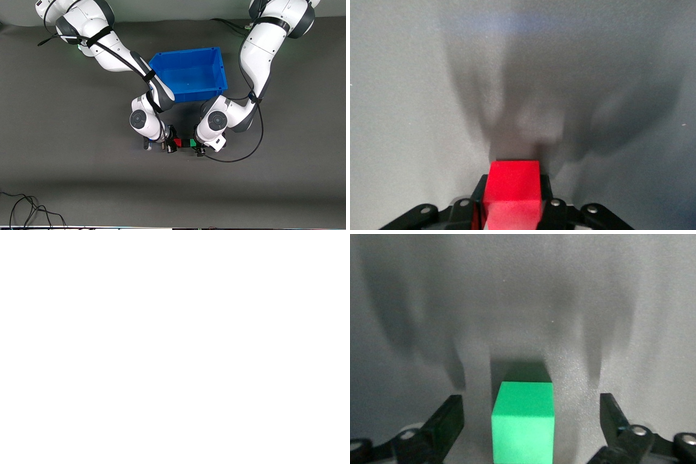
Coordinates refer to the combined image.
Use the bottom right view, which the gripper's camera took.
distance camera the green cube at (524,421)
Answer in cm. 12.4cm
